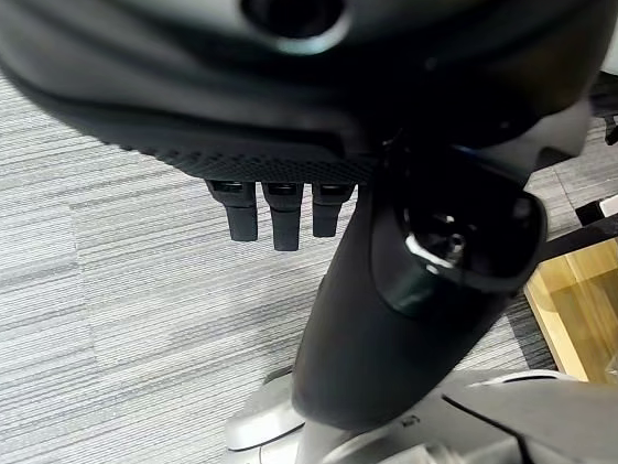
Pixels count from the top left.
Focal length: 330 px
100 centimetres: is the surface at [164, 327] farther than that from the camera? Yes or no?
No.
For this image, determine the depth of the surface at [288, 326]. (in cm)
55.9 centimetres.
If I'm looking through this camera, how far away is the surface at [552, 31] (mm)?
44 millimetres.
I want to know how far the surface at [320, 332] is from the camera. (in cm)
8.0 centimetres.
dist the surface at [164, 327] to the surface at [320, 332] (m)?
0.537 metres.
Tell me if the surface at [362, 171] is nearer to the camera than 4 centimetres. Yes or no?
No.
